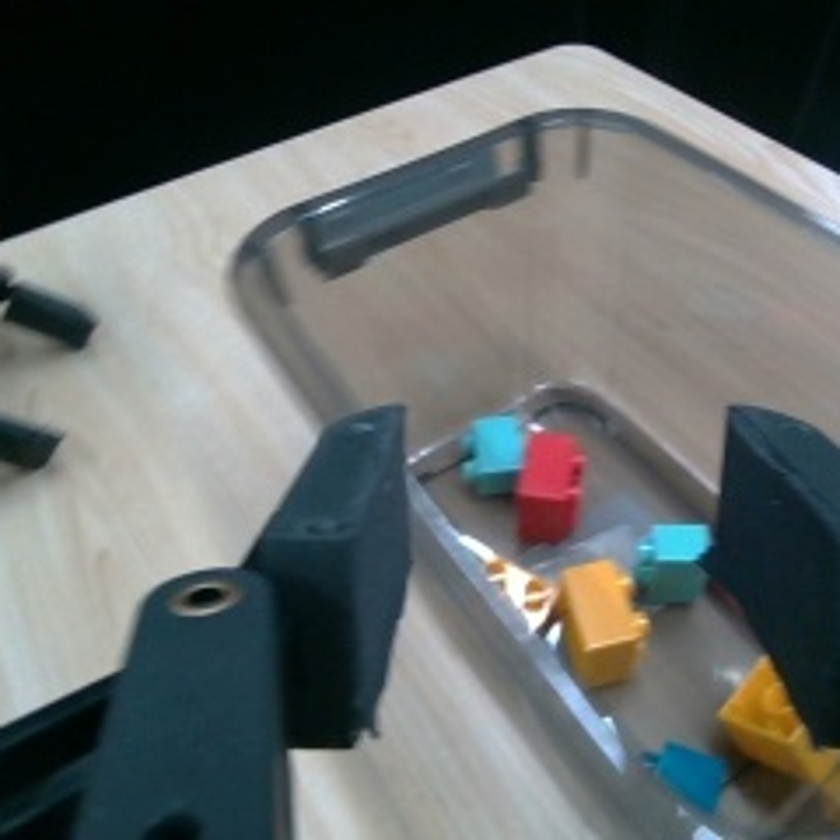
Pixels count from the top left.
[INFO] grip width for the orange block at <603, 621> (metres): 0.028
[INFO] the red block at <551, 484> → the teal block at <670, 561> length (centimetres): 5.3
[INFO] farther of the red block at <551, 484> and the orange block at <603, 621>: red block
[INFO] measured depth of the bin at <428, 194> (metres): 0.274
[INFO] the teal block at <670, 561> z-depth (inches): 10.5
